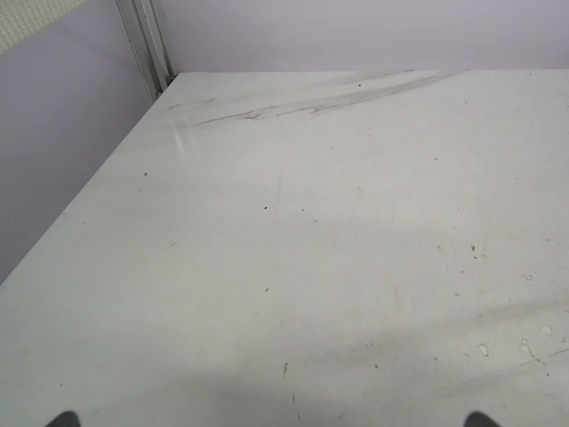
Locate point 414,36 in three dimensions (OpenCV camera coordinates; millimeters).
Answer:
(132, -169, 390)

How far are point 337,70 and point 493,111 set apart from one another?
175 millimetres

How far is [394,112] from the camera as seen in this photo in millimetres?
339

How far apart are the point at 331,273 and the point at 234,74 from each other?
0.290 meters

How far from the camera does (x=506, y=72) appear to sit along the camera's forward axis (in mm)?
362

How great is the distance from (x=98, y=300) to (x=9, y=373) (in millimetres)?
56

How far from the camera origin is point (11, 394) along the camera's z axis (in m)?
0.194

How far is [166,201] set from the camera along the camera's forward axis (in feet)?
0.953

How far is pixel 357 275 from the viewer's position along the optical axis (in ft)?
0.726

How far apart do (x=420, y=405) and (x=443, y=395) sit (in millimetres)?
12

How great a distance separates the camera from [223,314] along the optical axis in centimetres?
21.3

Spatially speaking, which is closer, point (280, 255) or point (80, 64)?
point (280, 255)

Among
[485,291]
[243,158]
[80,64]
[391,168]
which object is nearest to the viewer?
[485,291]

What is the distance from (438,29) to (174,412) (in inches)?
15.32

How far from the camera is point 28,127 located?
0.308 m

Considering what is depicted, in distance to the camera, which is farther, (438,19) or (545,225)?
(438,19)

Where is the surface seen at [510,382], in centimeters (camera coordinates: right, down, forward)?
(10.3, 7.2, 17.1)

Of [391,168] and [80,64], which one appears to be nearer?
[391,168]

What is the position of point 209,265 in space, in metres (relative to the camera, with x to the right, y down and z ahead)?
(-0.048, 0.032, 0.240)

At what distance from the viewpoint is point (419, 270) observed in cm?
21.9

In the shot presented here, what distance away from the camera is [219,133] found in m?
0.348

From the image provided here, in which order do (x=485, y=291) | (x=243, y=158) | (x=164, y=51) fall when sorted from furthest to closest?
(x=164, y=51) > (x=243, y=158) > (x=485, y=291)

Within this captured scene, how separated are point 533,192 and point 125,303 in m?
0.271
